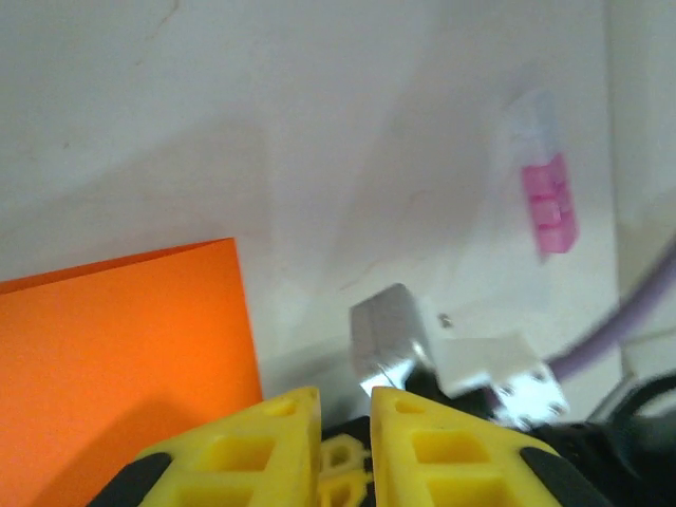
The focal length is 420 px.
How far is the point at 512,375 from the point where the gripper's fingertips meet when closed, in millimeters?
59

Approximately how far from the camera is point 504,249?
34.6 cm

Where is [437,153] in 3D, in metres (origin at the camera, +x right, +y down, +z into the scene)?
(0.068, -0.068, 0.284)

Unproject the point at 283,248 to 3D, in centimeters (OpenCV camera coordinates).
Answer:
(-2.7, -0.2, 20.2)

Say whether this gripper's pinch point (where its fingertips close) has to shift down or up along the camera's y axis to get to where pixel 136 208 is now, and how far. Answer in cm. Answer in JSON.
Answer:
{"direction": "up", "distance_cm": 5.2}

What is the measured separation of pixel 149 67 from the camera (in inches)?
6.32

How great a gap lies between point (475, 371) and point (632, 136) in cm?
61.8

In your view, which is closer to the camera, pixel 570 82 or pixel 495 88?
pixel 495 88

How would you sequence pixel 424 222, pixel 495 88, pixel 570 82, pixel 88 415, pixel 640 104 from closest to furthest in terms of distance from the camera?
pixel 88 415 → pixel 424 222 → pixel 495 88 → pixel 570 82 → pixel 640 104

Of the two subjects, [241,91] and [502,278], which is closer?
[241,91]

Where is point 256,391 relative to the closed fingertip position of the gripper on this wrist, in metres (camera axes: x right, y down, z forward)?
(-0.039, 0.029, 0.097)

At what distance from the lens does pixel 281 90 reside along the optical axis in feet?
0.659

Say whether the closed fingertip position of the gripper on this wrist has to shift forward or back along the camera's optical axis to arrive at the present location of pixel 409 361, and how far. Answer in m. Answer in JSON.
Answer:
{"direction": "forward", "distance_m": 0.028}

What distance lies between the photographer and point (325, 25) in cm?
21.9

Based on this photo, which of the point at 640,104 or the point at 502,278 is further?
the point at 640,104

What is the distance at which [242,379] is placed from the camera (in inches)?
7.29

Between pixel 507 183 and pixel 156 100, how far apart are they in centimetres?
28.4

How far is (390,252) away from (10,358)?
18.6 cm

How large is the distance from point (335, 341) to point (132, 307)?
0.106 meters

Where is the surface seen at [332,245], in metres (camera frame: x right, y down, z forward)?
(-0.003, -0.004, 0.222)

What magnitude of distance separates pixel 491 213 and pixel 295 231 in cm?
19.2

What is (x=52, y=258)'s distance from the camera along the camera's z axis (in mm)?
140

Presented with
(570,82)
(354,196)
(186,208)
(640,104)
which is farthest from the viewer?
(640,104)

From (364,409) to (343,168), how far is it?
0.450 ft

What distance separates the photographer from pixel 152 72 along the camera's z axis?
0.530 feet

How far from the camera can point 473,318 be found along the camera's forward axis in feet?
1.030

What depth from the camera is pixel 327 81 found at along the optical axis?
8.67 inches
